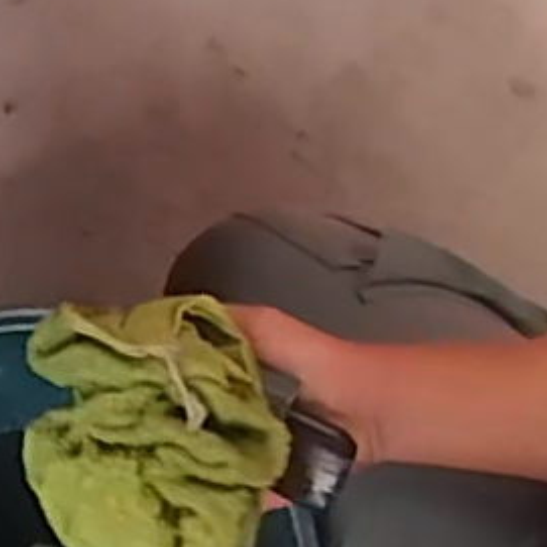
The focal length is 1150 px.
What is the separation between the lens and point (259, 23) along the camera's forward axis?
1151 mm

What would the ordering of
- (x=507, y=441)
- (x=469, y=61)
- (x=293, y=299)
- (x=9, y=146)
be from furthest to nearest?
(x=469, y=61) → (x=9, y=146) → (x=293, y=299) → (x=507, y=441)

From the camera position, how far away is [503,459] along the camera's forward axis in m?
0.558

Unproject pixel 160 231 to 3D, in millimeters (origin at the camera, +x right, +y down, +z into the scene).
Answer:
(-105, -39, 1060)

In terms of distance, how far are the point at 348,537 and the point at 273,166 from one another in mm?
565

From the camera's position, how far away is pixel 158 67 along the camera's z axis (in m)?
1.107

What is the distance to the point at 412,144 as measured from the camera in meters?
1.114

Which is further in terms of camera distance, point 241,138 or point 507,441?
point 241,138

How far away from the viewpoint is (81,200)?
1.050 metres

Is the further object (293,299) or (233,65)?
(233,65)

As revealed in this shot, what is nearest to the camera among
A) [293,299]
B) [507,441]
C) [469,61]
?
[507,441]

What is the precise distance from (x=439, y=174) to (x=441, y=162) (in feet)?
0.043

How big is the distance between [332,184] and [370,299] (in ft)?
1.485

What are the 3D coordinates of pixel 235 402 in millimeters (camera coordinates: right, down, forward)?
(-17, 58, 522)

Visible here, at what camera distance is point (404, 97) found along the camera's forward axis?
1.135 m

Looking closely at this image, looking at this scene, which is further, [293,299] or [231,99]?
[231,99]

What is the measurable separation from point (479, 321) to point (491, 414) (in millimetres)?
116

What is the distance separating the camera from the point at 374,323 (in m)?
0.651

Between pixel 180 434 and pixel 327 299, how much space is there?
172mm

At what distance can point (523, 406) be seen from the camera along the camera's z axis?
21.82 inches

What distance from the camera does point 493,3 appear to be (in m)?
1.221

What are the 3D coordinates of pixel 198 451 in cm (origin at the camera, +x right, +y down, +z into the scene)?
(-3.3, 7.8, 51.1)

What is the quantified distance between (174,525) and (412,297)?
213 millimetres
